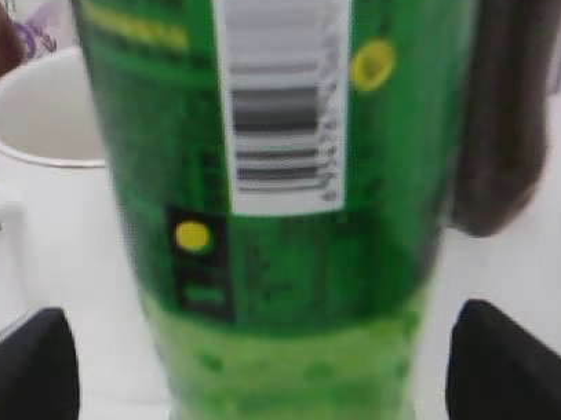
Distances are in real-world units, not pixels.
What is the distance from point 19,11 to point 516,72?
211 millimetres

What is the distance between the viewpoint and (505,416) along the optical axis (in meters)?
0.098

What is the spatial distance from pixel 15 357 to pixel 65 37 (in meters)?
0.246

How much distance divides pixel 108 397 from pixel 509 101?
159 mm

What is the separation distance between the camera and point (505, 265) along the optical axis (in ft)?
0.797

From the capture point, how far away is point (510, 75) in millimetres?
222

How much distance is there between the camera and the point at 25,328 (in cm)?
10.9

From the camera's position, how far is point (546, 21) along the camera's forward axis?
21.2 cm

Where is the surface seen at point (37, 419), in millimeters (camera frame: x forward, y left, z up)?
(102, 37, -32)

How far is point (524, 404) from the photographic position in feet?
0.302

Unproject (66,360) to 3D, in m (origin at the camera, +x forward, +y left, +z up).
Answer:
(0.115, 0.037, -0.026)

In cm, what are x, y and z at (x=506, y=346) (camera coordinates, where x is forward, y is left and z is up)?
(10.0, -3.3, -2.0)

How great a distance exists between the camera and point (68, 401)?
11.6 centimetres

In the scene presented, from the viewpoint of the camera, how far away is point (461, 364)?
0.374 feet

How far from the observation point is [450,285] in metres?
0.238
